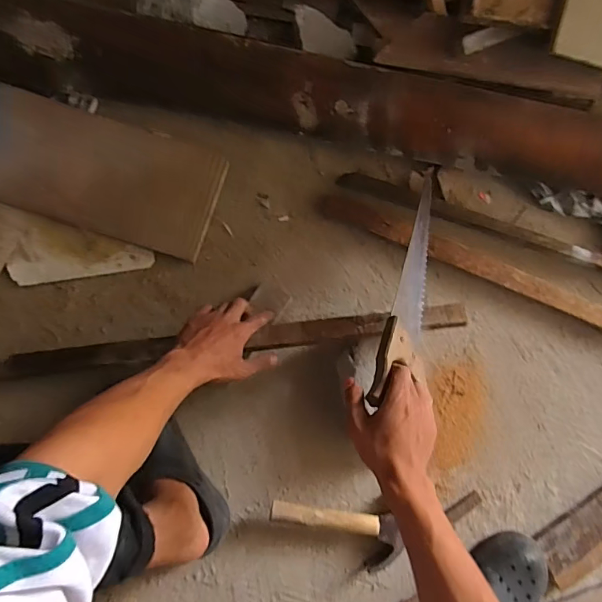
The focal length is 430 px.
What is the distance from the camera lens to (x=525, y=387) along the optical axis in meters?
0.695

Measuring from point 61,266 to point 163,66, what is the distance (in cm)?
34.2

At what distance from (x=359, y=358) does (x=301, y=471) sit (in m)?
0.209

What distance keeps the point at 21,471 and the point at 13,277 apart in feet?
1.713

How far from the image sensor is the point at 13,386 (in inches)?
28.03

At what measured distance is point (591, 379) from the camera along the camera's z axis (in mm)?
697

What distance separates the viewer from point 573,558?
63.0 cm

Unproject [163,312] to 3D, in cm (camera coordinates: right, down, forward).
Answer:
(-20.9, 2.1, 71.1)

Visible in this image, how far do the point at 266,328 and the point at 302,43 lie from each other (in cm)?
45.4

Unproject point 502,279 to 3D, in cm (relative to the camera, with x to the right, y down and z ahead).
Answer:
(34.5, -3.7, 70.1)

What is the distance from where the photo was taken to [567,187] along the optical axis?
728 mm

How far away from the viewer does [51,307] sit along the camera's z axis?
70.4 centimetres

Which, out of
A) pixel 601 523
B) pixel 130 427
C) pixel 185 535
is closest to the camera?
pixel 130 427

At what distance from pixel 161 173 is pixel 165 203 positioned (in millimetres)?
46

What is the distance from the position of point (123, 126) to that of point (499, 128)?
1.980ft

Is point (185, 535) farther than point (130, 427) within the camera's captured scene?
Yes

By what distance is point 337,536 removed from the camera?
0.650 meters

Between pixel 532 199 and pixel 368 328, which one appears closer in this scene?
pixel 368 328

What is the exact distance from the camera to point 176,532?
1.761 ft

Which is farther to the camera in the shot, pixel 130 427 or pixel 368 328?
pixel 368 328

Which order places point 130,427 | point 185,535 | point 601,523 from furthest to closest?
point 601,523 > point 185,535 > point 130,427

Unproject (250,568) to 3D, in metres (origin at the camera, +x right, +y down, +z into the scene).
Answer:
(-0.074, 0.413, 0.655)

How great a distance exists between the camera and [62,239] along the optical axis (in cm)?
72.9
